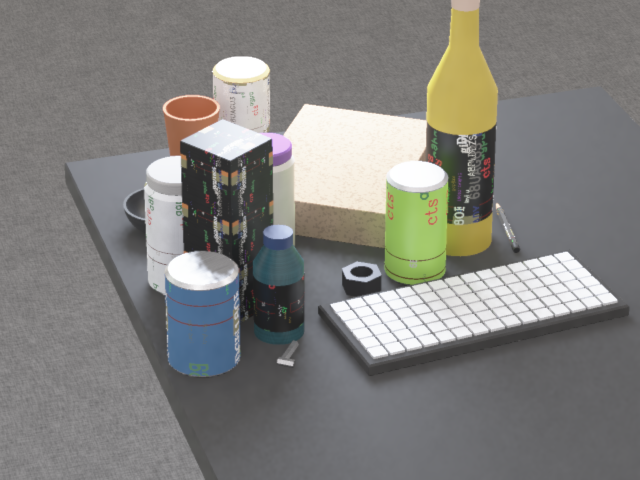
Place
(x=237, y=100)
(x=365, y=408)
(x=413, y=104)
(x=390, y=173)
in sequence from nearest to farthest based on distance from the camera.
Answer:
(x=365, y=408) < (x=390, y=173) < (x=237, y=100) < (x=413, y=104)

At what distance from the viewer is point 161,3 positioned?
16.675 feet

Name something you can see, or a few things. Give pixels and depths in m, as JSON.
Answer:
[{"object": "can", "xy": [202, 314], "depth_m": 2.293}, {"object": "pencil", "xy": [507, 229], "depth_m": 2.585}]

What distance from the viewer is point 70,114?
4.61 metres

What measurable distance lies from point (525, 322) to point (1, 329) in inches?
66.23

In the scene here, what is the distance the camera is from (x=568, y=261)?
2.50 meters

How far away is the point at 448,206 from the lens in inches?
99.23

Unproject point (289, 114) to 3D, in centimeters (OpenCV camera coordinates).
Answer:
(-6.1, -25.0, 460.8)

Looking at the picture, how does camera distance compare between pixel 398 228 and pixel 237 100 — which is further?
pixel 237 100

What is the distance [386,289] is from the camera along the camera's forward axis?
248.6cm

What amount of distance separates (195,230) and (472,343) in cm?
31.0

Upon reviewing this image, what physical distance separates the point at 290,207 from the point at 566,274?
308mm

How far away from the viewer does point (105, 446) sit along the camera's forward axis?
3601 mm

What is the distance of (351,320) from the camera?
2.40m

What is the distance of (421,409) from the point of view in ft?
7.50

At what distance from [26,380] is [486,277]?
145.9 cm

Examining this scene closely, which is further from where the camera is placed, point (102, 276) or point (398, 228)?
point (102, 276)

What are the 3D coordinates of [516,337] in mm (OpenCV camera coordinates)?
(203, 101, 2390)
